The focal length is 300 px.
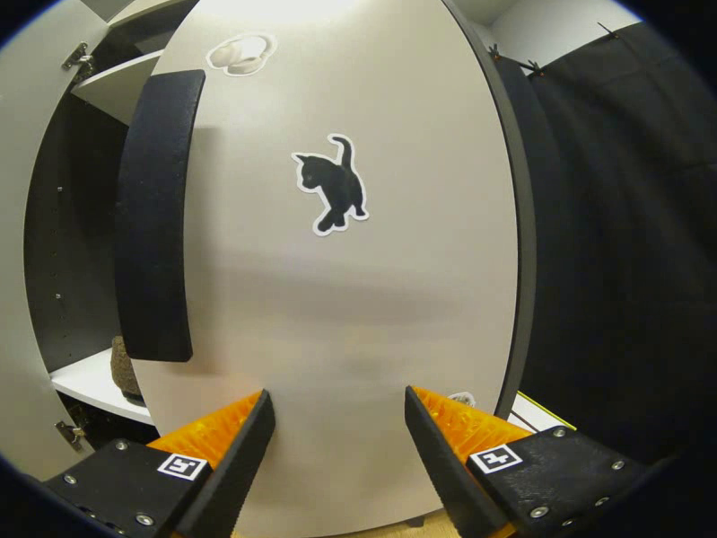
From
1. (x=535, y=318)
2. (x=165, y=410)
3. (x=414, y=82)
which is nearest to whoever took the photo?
(x=165, y=410)

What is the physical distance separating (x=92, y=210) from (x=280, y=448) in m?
0.490

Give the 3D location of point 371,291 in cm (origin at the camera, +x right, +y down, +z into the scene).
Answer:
(0.7, 1.3, 15.2)

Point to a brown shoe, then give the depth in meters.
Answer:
(124, 369), 0.212 meters

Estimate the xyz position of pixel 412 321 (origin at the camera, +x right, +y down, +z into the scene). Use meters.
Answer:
(0.031, 0.033, 0.159)

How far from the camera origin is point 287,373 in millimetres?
143

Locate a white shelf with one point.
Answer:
(92, 383)

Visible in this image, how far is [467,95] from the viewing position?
16.6cm

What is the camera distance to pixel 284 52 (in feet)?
0.429

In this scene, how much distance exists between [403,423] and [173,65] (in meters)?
0.310

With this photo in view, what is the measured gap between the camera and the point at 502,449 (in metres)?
0.072

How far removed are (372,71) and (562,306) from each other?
34.34 inches

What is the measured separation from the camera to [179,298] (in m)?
0.101

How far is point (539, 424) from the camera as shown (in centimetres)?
27.5

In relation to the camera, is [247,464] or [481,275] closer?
[247,464]

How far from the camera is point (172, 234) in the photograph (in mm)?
98

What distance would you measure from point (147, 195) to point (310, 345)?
0.114 metres

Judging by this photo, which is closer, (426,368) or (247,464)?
(247,464)

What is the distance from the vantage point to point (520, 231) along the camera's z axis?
7.03 inches
